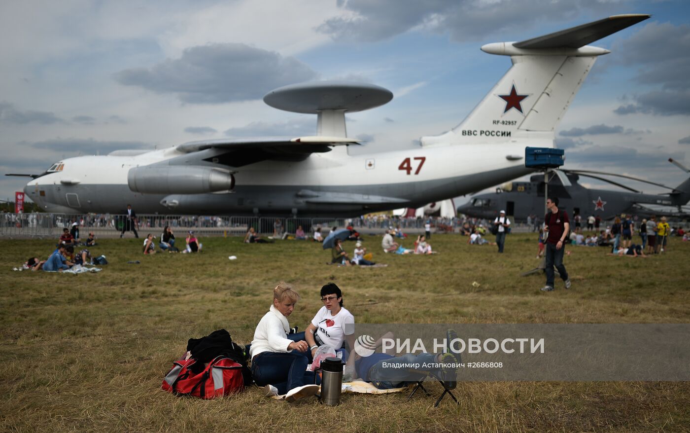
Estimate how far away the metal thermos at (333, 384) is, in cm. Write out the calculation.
Edge pixels: (332, 357), (332, 406)
Physical size across the view: about 38.2 cm
Size in the image = 406 - 357 = 49 px
Focal length: about 500 px
Depth = focal length * physical size / size in the image = 500 * 38.2 / 49 = 389.8 cm
